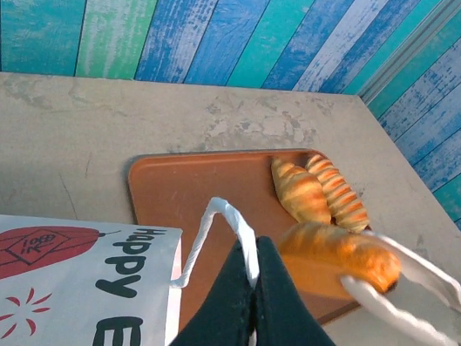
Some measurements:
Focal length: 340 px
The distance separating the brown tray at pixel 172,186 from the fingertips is 381 mm.
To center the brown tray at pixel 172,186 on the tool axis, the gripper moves 108 mm left and 196 mm down.
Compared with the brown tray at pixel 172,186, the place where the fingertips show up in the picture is lower.
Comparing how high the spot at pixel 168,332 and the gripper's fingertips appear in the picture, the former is lower.
